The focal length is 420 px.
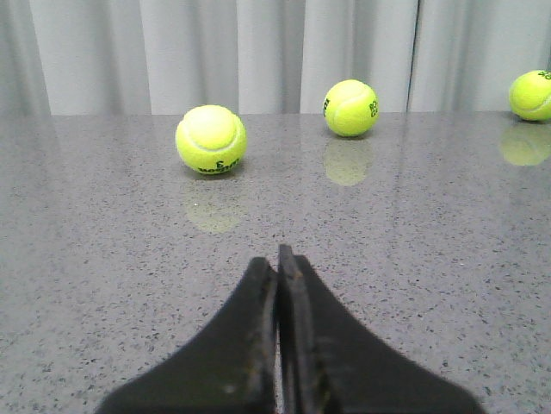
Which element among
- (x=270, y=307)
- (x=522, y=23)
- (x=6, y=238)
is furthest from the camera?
(x=522, y=23)

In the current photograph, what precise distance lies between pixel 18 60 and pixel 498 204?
2.204ft

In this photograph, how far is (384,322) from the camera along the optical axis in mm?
227

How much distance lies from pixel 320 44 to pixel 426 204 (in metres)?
0.346

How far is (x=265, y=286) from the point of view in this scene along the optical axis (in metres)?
0.103

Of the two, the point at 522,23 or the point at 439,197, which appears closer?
the point at 439,197

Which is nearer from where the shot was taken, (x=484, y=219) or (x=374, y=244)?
(x=374, y=244)

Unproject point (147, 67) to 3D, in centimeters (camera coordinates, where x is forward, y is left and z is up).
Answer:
(63.3, 19.2, 17.9)

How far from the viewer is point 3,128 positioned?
62.5 centimetres

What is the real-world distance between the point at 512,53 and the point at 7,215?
66.9cm

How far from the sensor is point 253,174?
16.84 inches

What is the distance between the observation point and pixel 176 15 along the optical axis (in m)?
0.601

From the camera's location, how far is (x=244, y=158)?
47.5 cm

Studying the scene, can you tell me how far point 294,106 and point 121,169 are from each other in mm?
301

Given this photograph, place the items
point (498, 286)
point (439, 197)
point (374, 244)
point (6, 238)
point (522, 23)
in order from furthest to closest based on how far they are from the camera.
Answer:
point (522, 23), point (439, 197), point (6, 238), point (374, 244), point (498, 286)

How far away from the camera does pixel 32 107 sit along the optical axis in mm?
670

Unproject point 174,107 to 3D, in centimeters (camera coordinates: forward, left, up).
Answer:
(65.7, 15.8, 12.5)

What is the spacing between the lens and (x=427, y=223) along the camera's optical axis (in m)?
0.323

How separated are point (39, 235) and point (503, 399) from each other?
31.9 centimetres

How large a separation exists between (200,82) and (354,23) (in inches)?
9.61

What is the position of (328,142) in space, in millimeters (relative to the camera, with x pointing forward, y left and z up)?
(517, -64, 55)

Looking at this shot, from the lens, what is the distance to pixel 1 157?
0.503 m

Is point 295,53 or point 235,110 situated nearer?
point 295,53
